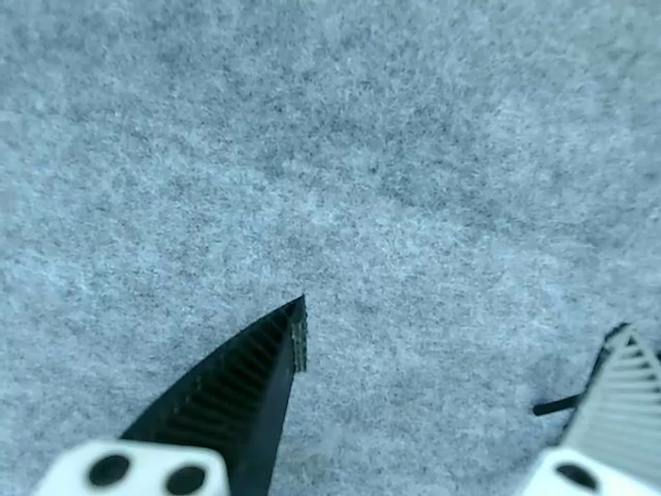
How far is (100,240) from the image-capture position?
13.8 centimetres

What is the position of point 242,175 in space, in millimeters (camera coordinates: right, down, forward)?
(-24, -20, 128)

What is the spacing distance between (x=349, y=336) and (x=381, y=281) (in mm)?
21

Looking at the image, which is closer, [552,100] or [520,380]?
[552,100]

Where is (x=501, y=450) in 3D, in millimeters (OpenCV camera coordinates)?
(57, 67, 156)

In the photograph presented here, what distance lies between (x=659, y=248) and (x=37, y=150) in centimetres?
17.3

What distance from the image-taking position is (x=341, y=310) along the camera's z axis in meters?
0.141

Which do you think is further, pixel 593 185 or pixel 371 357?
pixel 371 357

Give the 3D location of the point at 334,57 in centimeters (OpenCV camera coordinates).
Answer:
(0.1, -4.8, 11.6)

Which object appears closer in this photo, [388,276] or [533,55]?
[533,55]

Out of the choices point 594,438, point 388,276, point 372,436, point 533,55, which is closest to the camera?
point 594,438

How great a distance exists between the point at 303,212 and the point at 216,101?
0.037m

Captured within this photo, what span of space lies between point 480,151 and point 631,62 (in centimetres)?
4.0

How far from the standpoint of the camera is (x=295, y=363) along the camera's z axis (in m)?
0.123

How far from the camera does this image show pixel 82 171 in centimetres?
13.1

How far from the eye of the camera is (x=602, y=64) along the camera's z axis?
0.113m

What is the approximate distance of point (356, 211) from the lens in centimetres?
13.0

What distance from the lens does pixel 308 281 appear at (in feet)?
0.454

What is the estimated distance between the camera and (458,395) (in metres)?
0.149

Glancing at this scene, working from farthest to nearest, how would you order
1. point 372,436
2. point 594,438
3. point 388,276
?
point 372,436 > point 388,276 > point 594,438

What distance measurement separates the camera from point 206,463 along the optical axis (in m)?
0.073

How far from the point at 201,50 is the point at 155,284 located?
69 mm

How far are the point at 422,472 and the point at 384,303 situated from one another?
6.6cm
